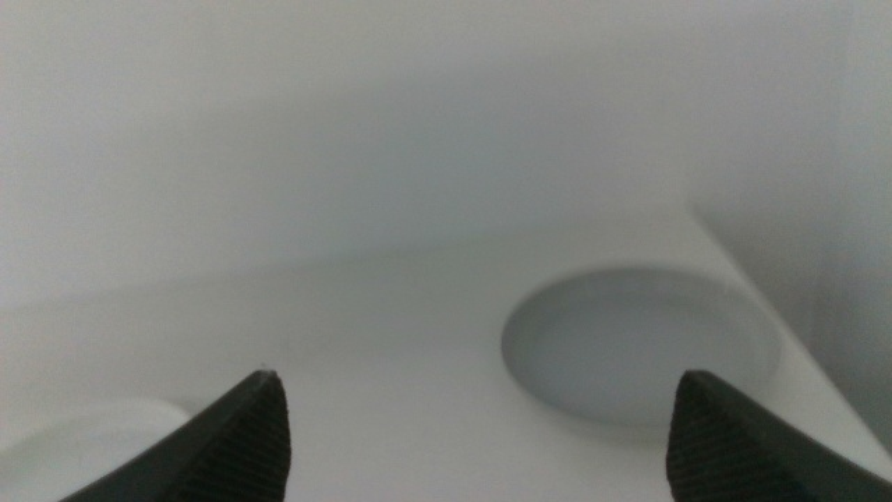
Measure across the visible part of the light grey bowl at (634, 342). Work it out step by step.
Physical span ≈ 17.8 cm
Edges: (501, 345), (779, 345)
Span in pixels = 779 − 501 = 278 px
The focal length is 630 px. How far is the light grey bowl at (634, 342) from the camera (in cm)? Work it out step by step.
Depth = focal length × physical span / span in pixels = 630 × 17.8 / 278 = 40.3 cm
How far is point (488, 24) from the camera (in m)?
0.542
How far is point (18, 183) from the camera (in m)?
0.616
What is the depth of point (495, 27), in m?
0.544
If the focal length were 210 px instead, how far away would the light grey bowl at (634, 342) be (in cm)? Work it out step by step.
Depth = focal length × physical span / span in pixels = 210 × 17.8 / 278 = 13.4 cm
